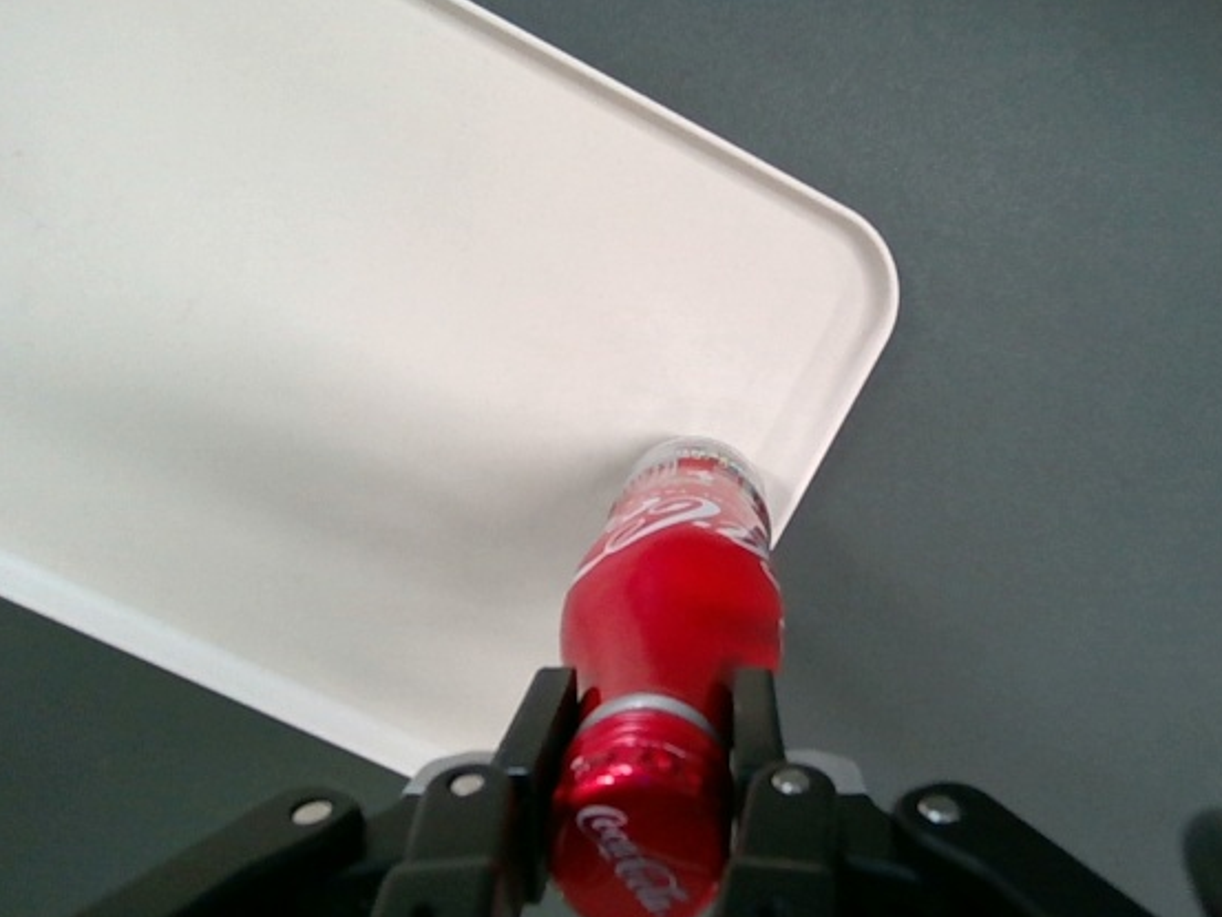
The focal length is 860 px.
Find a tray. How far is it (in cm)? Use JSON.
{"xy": [354, 283], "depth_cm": 30.2}
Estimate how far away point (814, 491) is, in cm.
32.5
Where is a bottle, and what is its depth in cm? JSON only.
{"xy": [672, 608], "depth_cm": 17.1}
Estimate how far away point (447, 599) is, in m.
0.323
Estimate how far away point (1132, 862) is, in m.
0.359
